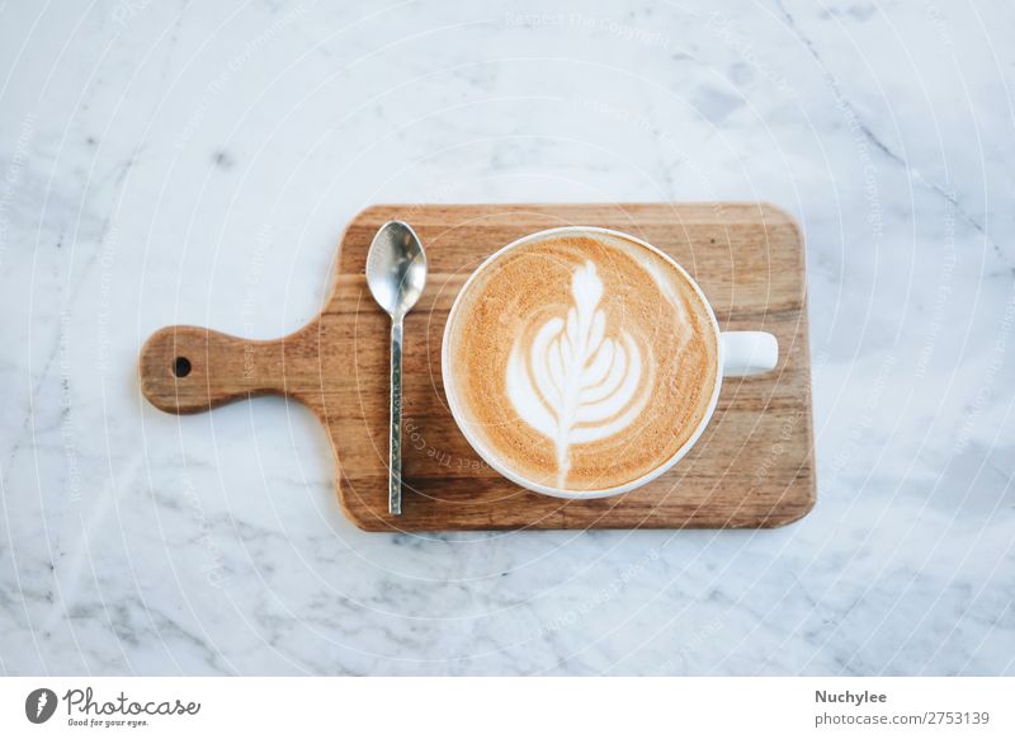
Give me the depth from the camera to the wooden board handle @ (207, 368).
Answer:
Its depth is about 61 centimeters.
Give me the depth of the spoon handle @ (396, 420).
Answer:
Its depth is about 60 centimeters.
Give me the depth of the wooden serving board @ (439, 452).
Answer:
Its depth is about 60 centimeters.
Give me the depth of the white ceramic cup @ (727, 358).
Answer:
Its depth is about 57 centimeters.
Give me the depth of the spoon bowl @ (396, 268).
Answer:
Its depth is about 61 centimeters.
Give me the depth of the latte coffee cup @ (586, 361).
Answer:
Its depth is about 56 centimeters.
